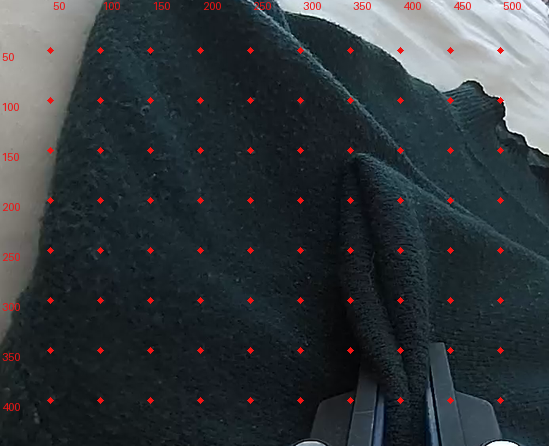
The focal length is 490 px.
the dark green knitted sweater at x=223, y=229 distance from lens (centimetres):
12.8
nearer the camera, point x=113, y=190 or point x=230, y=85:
point x=113, y=190
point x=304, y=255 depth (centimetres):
13.7
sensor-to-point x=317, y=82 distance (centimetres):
16.2
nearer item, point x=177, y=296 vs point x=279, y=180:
point x=177, y=296
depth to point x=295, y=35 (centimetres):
20.2
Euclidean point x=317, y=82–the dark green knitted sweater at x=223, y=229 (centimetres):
6.5
